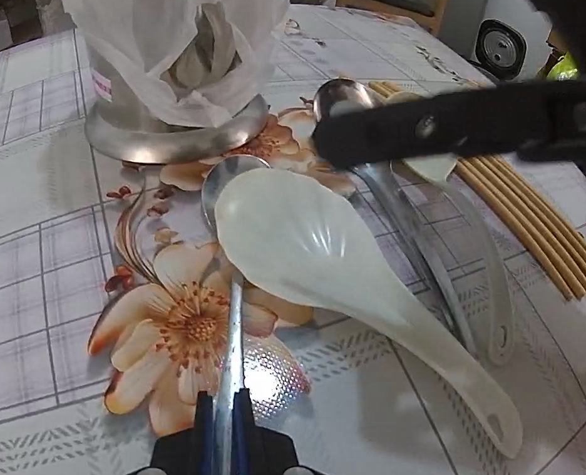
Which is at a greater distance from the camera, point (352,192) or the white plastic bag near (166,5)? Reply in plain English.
When point (352,192) and the white plastic bag near (166,5) are compared by camera distance, the farther is point (352,192).
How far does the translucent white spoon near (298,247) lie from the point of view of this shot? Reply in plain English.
The translucent white spoon near (298,247) is at a depth of 17cm.
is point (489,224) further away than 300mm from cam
nope
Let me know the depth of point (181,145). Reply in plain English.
Point (181,145) is at a depth of 20cm.
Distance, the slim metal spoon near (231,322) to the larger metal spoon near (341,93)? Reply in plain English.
In the real scene, the slim metal spoon near (231,322) and the larger metal spoon near (341,93) are separated by 15cm, point to point.
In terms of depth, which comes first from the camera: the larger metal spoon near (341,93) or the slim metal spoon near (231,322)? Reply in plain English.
The larger metal spoon near (341,93) and the slim metal spoon near (231,322) differ in depth, and the closer of them is the slim metal spoon.
